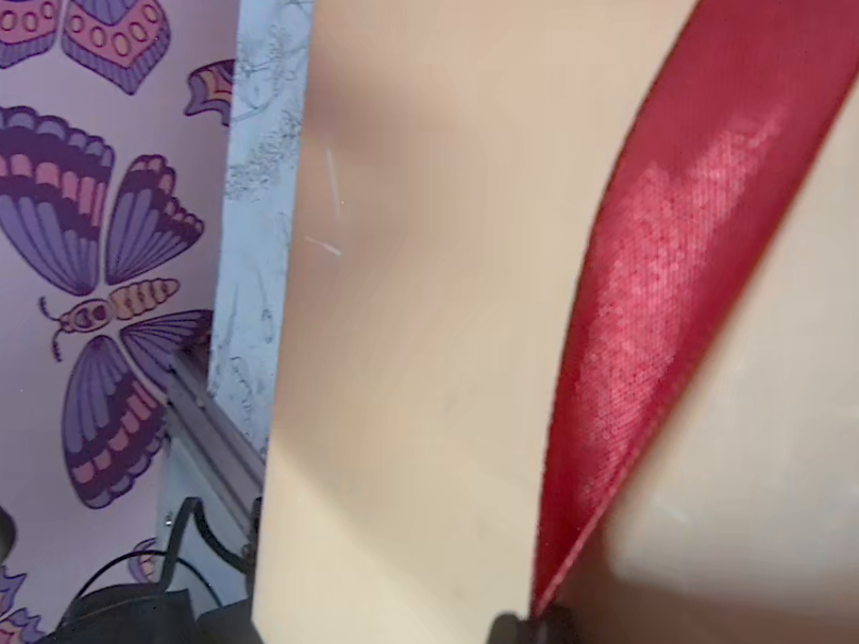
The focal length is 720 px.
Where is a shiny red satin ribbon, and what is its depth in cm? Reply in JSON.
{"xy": [796, 4], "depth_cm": 7.1}
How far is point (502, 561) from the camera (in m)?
0.103
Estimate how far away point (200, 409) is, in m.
0.591
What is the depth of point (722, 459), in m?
0.079
